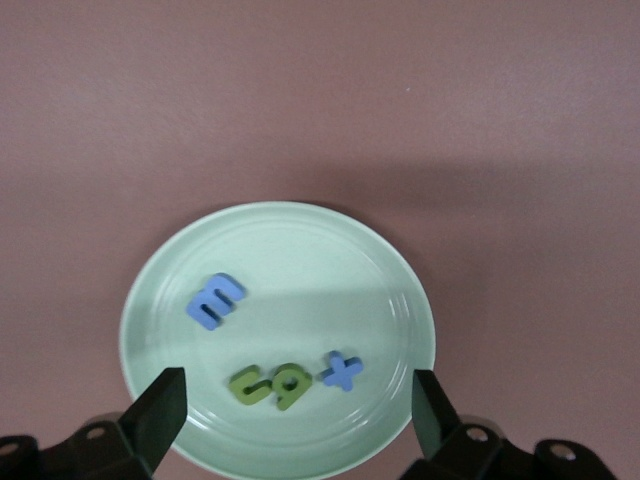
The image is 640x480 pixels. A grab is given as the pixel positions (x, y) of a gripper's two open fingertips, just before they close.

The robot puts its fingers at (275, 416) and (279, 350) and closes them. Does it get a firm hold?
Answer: Yes

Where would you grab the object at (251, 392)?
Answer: [[230, 352], [307, 411]]

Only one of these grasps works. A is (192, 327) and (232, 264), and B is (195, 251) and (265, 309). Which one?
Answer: A

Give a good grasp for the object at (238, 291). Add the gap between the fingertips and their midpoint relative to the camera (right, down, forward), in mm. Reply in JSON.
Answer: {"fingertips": [[204, 341], [227, 256]], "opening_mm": 63, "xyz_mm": [-71, 37, 258]}

